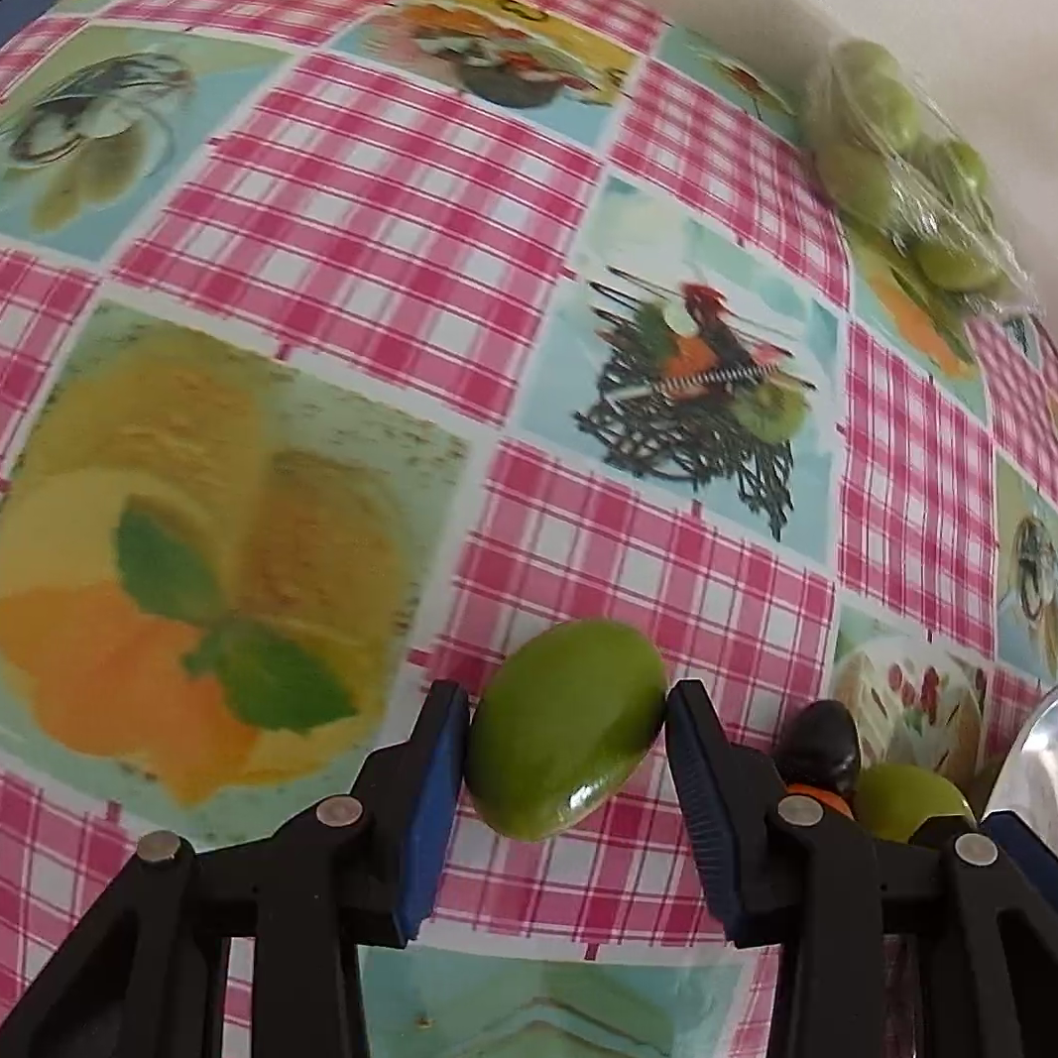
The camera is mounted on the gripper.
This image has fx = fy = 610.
Camera-wise, the steel bowl or the green fruit at pixel <572, 712>, which is closer? Return JSON.
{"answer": "green fruit"}
how wide is the green fruit at pixel <572, 712>, more than 5 centimetres? Return JSON.
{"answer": false}
